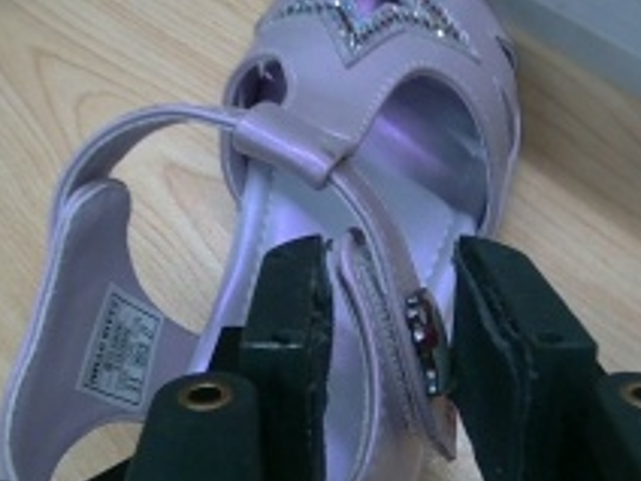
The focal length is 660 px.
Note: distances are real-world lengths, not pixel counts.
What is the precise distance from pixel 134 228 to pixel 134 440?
0.196 ft

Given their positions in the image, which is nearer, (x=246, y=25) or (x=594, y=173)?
(x=594, y=173)

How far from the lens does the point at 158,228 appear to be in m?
0.17

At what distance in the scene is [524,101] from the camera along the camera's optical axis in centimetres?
18.6

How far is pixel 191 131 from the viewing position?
19.2 centimetres

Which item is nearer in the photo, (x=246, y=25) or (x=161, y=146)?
(x=161, y=146)

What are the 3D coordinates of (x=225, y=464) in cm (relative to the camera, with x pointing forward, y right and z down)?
(6.0, -0.9, 2.1)

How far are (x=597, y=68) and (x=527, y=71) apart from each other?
0.02 metres

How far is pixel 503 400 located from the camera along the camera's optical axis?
0.08m

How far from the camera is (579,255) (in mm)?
158

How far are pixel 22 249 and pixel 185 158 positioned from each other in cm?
5.0

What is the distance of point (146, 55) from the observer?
21.1 cm

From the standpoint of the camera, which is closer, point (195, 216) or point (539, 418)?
point (539, 418)

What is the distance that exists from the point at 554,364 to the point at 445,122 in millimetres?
82

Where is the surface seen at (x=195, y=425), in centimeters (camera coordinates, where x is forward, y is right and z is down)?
(6.6, -1.3, 1.9)

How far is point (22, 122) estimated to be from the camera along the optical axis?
201mm

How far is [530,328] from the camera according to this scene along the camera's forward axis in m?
0.08

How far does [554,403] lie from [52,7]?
219 millimetres

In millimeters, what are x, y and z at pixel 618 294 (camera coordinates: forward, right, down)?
(152, 70, 13)

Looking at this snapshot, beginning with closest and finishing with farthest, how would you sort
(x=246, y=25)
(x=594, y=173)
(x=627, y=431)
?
(x=627, y=431) → (x=594, y=173) → (x=246, y=25)

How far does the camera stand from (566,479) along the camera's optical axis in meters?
0.07

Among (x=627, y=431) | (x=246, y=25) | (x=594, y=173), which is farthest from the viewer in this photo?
(x=246, y=25)

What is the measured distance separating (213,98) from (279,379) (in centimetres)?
13.9
